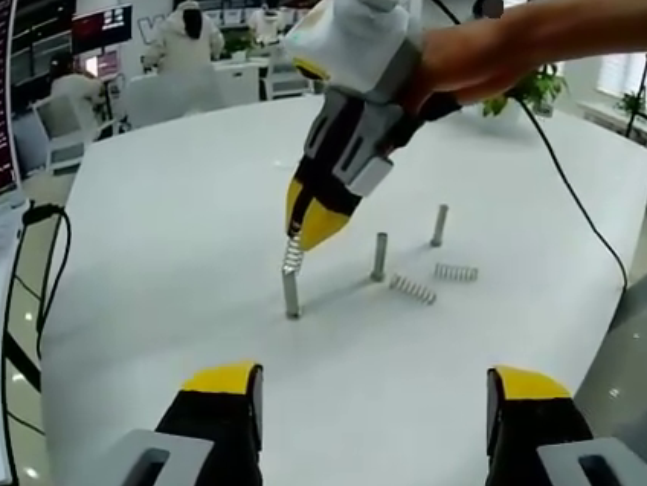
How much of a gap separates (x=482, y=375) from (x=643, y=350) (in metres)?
0.216

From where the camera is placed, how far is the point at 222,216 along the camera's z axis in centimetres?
47.1

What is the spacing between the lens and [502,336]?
27.8 centimetres

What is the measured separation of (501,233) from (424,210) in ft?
0.407

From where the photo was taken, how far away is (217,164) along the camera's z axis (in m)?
0.635

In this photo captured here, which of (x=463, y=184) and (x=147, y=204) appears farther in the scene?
(x=463, y=184)

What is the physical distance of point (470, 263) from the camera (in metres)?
0.373

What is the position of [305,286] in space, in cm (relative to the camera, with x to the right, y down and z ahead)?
(-2.0, 4.7, 35.2)

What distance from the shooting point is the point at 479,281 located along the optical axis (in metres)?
0.346

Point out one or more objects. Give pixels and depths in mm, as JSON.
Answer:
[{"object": "spring", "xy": [293, 251], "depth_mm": 271}]

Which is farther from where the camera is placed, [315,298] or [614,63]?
[614,63]

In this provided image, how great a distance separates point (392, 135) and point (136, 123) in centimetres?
119.5

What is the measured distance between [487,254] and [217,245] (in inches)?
14.08

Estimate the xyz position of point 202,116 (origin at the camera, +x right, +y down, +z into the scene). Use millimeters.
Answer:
(-426, -411, 984)

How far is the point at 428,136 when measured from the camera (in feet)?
2.578

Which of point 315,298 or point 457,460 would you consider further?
point 315,298

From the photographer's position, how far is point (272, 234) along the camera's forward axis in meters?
0.432

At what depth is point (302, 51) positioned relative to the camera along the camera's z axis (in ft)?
0.556
